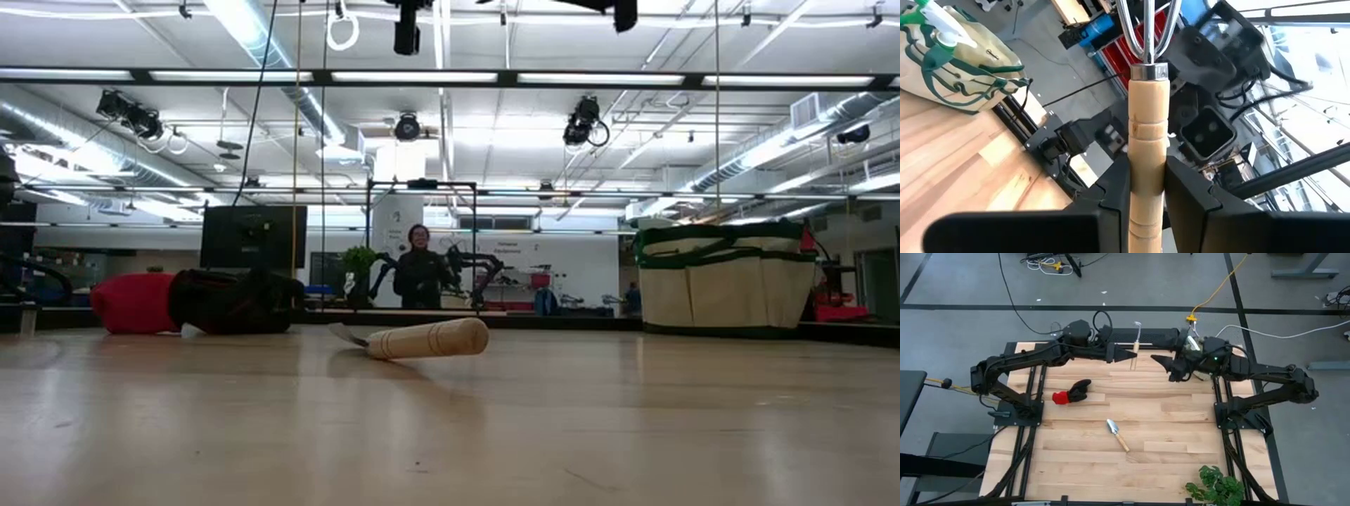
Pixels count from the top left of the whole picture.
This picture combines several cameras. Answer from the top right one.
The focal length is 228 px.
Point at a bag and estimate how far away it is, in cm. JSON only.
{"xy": [956, 63], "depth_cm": 36.7}
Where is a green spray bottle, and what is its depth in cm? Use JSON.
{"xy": [935, 20], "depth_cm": 34.0}
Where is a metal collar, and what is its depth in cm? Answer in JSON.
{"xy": [1147, 70], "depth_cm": 8.9}
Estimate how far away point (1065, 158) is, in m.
0.671
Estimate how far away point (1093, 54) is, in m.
4.434
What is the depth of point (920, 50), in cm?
34.1
